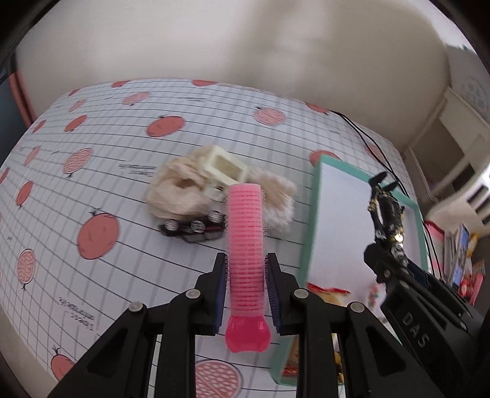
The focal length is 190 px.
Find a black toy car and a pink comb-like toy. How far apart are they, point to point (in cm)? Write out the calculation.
Black toy car: at (208, 227), depth ~ 18.2 cm
Pink comb-like toy: at (247, 329), depth ~ 9.5 cm
Difference in the image plane ~ 6.5 cm
Depth difference = 18.2 - 9.5 = 8.7 cm
Straight-line distance = sqrt(difference in the image plane**2 + depth difference**2) = sqrt(6.5**2 + 8.7**2) = 10.9 cm
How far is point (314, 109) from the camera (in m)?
0.389
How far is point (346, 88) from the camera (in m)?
0.374
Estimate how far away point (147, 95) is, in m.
0.351
